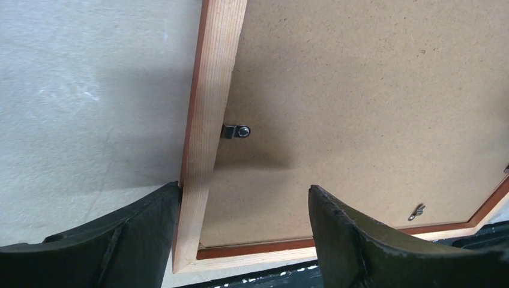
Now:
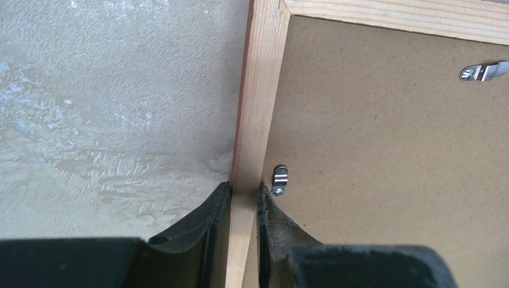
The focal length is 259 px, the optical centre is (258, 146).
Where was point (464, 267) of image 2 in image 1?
out of view
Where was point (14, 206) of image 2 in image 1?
out of view
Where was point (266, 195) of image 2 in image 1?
on the gripper
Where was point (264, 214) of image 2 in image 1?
on the gripper
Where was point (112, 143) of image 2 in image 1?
out of view
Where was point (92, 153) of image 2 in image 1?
out of view
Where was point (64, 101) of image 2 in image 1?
out of view
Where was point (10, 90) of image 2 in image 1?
out of view
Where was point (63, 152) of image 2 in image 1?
out of view
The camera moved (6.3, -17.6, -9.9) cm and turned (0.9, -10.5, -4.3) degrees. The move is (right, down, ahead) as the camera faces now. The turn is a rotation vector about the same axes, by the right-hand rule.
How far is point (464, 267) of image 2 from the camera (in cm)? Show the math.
In image 1: out of view, so can't triangulate
Depth ≈ 22.7 cm
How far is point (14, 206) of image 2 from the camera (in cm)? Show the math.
In image 1: out of view, so can't triangulate
Depth ≈ 14.9 cm
